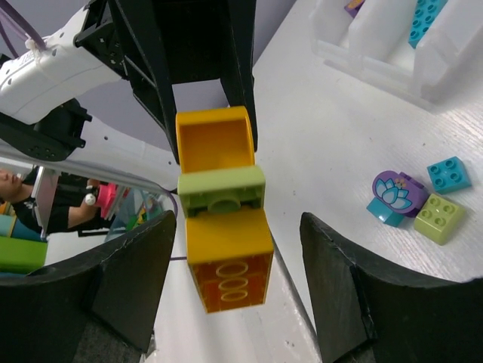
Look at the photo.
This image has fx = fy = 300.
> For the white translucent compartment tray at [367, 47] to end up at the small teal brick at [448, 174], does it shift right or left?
right
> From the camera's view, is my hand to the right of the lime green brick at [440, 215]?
no
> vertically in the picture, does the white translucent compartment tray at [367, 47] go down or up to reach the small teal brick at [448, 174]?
down
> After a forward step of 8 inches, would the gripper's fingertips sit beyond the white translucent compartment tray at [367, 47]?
no
